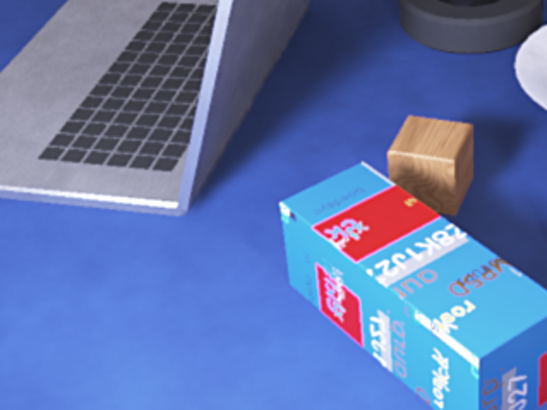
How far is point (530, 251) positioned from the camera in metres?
0.839

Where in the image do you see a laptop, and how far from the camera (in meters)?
(144, 67), 1.070 meters

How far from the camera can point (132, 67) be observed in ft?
3.516

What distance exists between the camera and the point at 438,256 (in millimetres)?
734

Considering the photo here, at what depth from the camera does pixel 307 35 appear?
111.6 cm

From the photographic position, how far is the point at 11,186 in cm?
94.6

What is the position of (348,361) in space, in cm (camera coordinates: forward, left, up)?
(77.3, -4.8, -9.8)

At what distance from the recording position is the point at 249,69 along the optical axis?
3.121 feet

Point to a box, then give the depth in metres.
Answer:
(426, 301), 0.704 metres

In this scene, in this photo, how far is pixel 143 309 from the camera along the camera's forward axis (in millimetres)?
834

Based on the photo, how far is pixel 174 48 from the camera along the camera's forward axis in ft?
3.583
